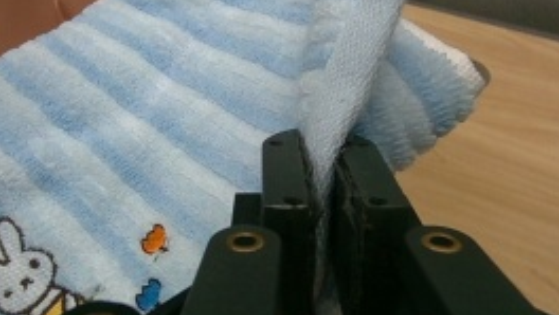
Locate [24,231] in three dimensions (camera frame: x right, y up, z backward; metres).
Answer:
(-0.066, -0.019, -0.120)

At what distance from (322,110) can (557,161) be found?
0.868ft

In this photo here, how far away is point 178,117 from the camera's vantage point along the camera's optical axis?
0.150 meters

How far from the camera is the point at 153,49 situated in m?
0.170

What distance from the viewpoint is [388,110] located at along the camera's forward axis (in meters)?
0.128

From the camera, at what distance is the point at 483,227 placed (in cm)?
27.4

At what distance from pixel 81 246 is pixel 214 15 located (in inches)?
4.16

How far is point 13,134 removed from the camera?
13.6 centimetres

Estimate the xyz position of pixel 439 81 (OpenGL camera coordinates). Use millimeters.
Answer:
(45, 21, -128)

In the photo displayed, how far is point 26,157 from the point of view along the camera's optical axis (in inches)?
5.17

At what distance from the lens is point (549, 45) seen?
1.293 feet

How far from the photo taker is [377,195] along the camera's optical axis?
0.080 meters

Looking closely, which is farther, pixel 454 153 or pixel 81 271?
pixel 454 153

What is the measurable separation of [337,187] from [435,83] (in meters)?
0.055

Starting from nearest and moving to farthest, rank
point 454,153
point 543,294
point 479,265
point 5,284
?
point 479,265 < point 5,284 < point 543,294 < point 454,153

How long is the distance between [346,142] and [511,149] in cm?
25.5

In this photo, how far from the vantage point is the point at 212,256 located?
67 millimetres

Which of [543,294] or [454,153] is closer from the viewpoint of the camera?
[543,294]

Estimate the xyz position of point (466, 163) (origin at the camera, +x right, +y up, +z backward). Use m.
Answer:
(0.125, -0.004, -0.308)

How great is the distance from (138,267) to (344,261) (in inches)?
2.05

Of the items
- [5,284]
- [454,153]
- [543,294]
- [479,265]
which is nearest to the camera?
[479,265]

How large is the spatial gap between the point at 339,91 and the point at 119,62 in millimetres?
93

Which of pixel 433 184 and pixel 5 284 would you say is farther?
pixel 433 184
